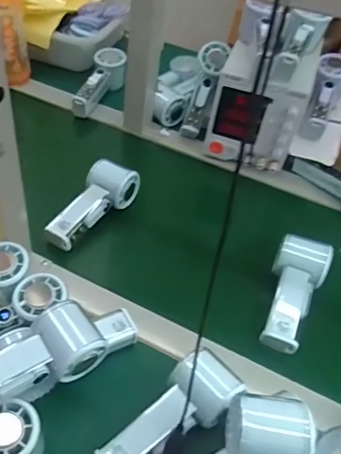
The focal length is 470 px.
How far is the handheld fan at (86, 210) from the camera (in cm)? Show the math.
Edges: (125, 167), (62, 250)
Real span ≈ 14.1 cm
Span in the image = √((125 − 62)² + (250 − 167)²) = 104 px
Distance = focal length × real span ÷ span in the image = 470 × 14.1 ÷ 104 = 63.7 cm
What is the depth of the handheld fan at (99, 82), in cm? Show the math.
Edges: (118, 48), (83, 118)
Real span ≈ 13.9 cm
Span in the image = √((118 − 83)² + (118 − 48)²) = 78 px
Distance = focal length × real span ÷ span in the image = 470 × 13.9 ÷ 78 = 83.8 cm
